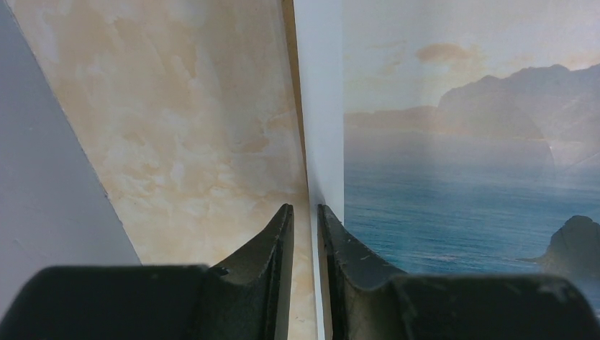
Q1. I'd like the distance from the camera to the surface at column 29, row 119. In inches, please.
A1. 6.8 in.

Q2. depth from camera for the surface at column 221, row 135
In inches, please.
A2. The surface at column 221, row 135 sits about 5.8 in away.

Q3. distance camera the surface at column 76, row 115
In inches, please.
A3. Estimated at 6.4 in.

